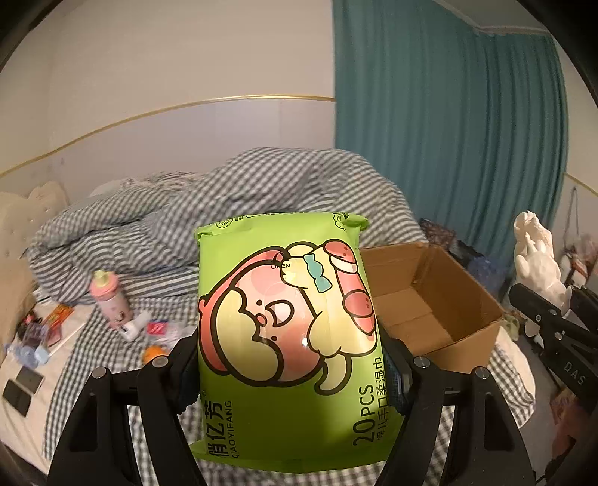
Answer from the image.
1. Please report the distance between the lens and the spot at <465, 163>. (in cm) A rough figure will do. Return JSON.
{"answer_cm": 152}
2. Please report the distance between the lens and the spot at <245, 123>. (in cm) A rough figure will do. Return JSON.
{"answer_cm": 115}
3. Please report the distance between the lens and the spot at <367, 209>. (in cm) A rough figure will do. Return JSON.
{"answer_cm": 59}
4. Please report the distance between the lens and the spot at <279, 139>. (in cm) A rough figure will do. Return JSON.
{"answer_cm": 123}
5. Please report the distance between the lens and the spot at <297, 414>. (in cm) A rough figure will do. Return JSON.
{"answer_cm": 7}
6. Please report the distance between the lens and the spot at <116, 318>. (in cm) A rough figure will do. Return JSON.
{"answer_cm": 45}
